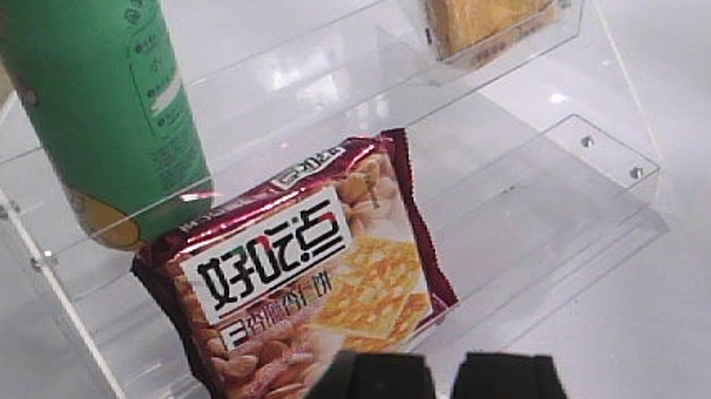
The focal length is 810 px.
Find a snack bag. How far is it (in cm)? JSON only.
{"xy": [309, 268], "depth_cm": 39.3}
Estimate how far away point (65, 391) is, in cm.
45.8
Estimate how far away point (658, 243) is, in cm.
52.8
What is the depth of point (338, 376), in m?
0.107
